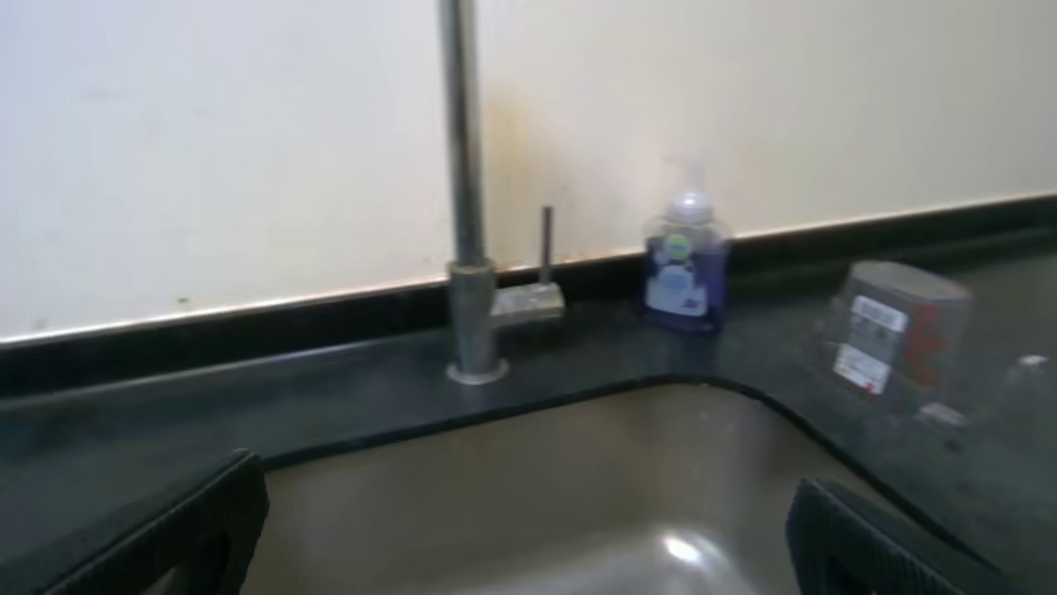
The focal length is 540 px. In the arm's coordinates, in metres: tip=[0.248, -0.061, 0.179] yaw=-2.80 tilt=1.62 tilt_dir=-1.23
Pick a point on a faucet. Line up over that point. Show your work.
Faucet: pixel (464, 199)
Where the gripper would land: below the picture
Error right in the picture ≈ -0.053 m
Error up in the picture ≈ 0.312 m
Picture right, in the arm's axes = (cos(yaw), sin(yaw)) = (cos(-2.80), sin(-2.80)) = (-0.942, -0.335)
Picture up, in the arm's axes = (-sin(yaw), cos(yaw)) = (0.335, -0.942)
Move = error right * picture right + error up * picture up = -0.053 * (-0.942, -0.335) + 0.312 * (0.335, -0.942) = (0.154, -0.276) m
Goal = tip + move = (0.248, -0.061) + (0.154, -0.276) = (0.402, -0.337) m
Distance to move = sqrt(0.154^2 + (-0.276)^2) = 0.316 m
Lined up before moving (within 0.02 m)? 0.316 >= 0.02, so no
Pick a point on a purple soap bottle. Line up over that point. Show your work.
Purple soap bottle: pixel (686, 266)
Where the gripper would land: below the picture
Error right in the picture ≈ 0.131 m
Error up in the picture ≈ 0.397 m
Picture right, in the arm's axes = (cos(yaw), sin(yaw)) = (cos(-2.80), sin(-2.80)) = (-0.942, -0.335)
Picture up, in the arm's axes = (-sin(yaw), cos(yaw)) = (0.335, -0.942)
Move = error right * picture right + error up * picture up = 0.131 * (-0.942, -0.335) + 0.397 * (0.335, -0.942) = (0.010, -0.418) m
Goal = tip + move = (0.248, -0.061) + (0.010, -0.418) = (0.258, -0.479) m
Distance to move = sqrt(0.010^2 + (-0.418)^2) = 0.418 m
Lined up before moving (within 0.02 m)? 0.418 >= 0.02, so no
